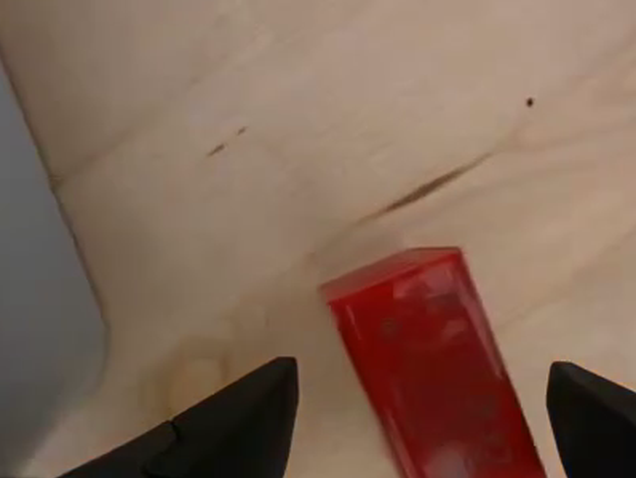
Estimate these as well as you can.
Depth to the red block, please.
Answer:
9 centimetres.
